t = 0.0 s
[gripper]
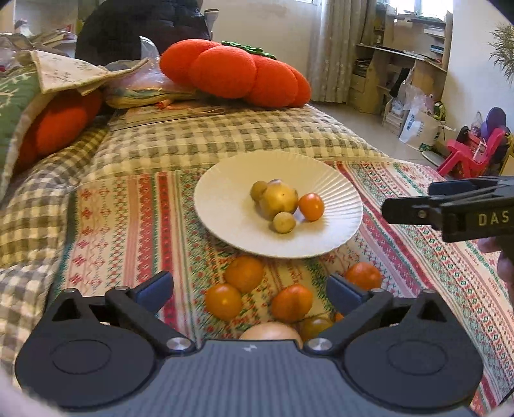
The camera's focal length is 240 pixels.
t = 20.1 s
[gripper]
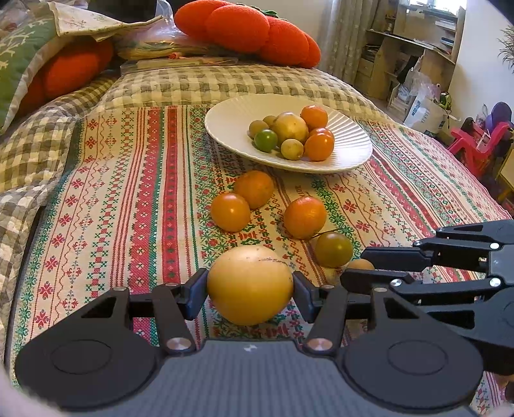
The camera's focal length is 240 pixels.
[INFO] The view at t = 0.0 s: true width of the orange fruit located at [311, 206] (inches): 1.2
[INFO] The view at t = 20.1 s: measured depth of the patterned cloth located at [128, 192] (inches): 9.5
